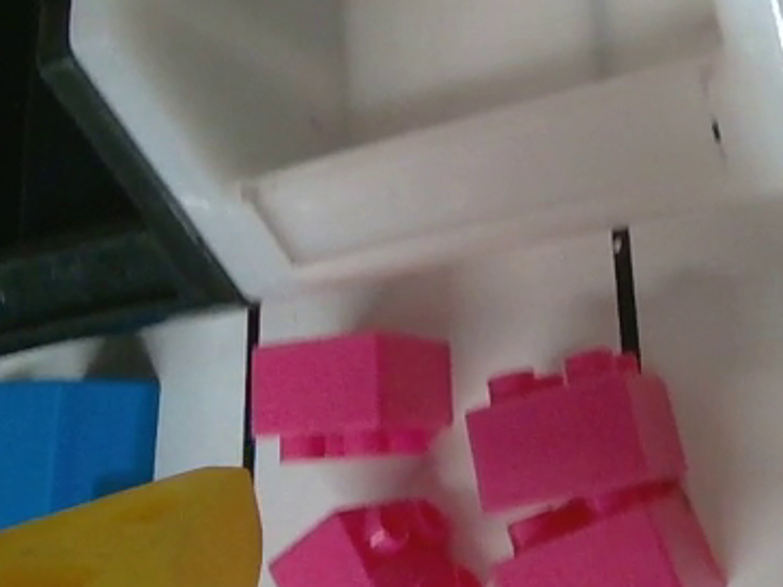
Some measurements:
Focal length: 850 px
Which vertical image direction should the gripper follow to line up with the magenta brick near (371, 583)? Down.
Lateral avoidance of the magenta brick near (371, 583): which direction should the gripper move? Right.
